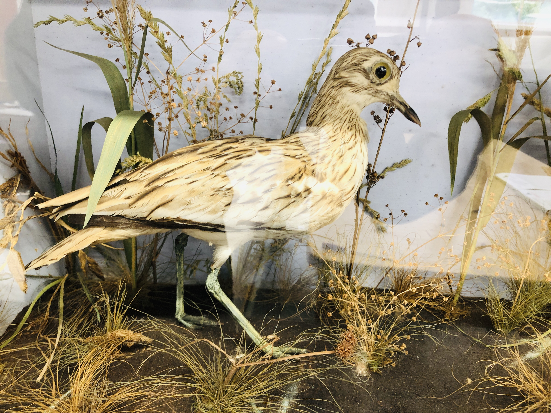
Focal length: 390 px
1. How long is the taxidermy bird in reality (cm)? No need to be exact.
About 38 centimetres, I think.
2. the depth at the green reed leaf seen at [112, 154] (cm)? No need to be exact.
Its depth is about 33 centimetres.
